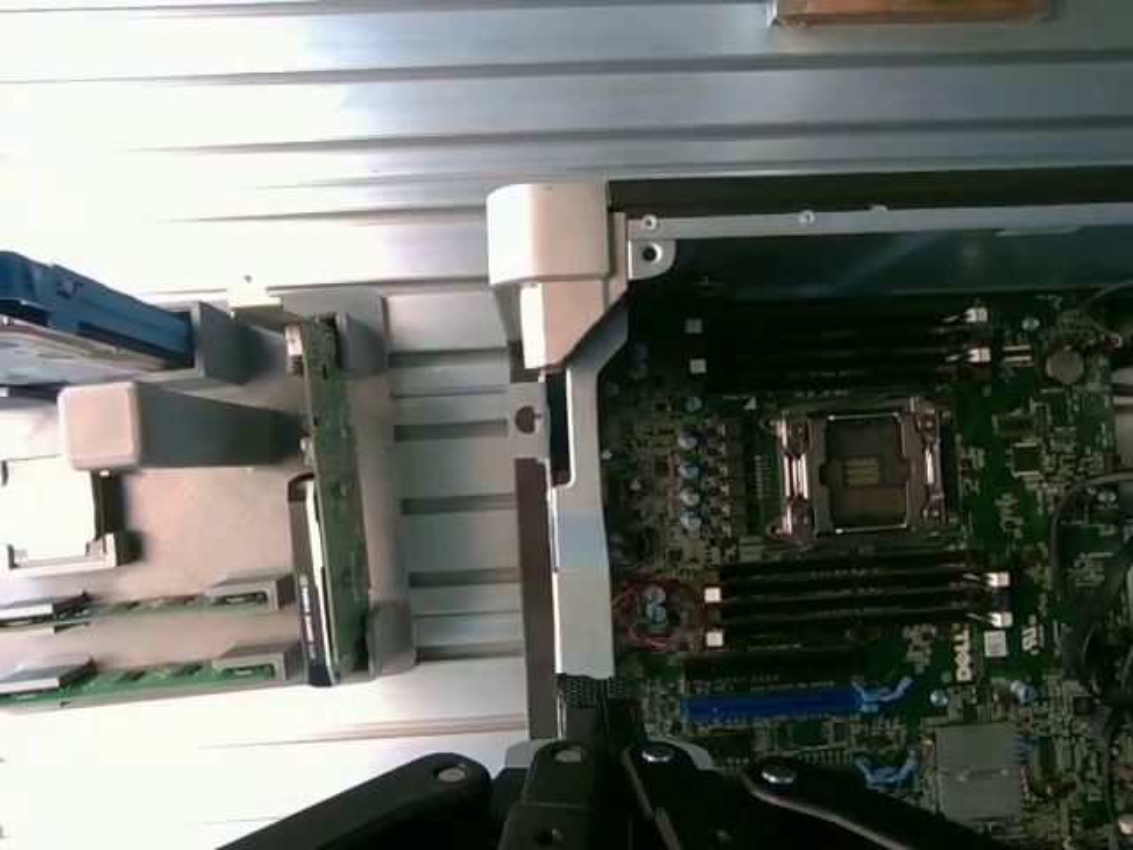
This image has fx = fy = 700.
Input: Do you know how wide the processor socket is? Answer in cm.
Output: approx. 8.6 cm
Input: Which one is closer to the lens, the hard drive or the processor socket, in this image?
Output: the hard drive
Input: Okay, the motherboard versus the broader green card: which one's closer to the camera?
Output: the broader green card
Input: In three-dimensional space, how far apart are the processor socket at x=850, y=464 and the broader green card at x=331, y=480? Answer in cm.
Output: approx. 25.9 cm
